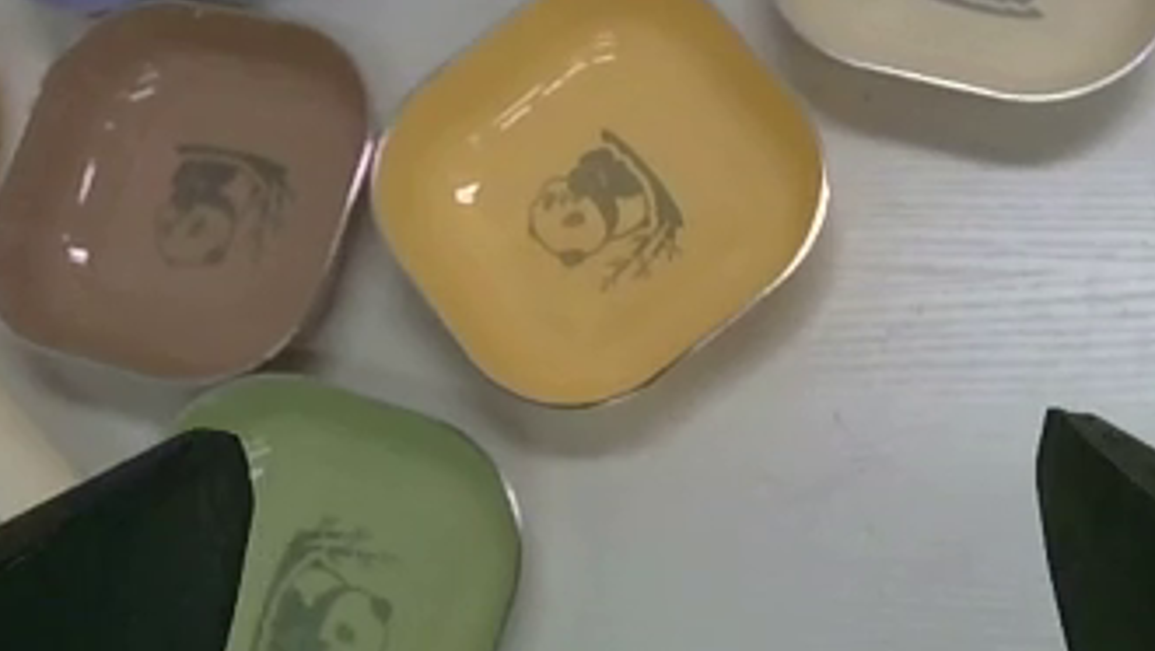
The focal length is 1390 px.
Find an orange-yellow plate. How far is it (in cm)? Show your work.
Location: (593, 190)
Endpoints: (438, 310), (758, 61)
Apparent size = sqrt((758 - 438)**2 + (310 - 61)**2) = 405 px
Physical size ~ 14.1 cm
Depth = focal length * physical size / apparent size = 1390 * 14.1 / 405 = 48.4 cm
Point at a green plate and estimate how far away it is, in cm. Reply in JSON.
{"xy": [383, 558], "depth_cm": 47.8}
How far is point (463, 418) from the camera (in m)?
0.49
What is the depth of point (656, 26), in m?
0.50
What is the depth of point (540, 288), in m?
0.50
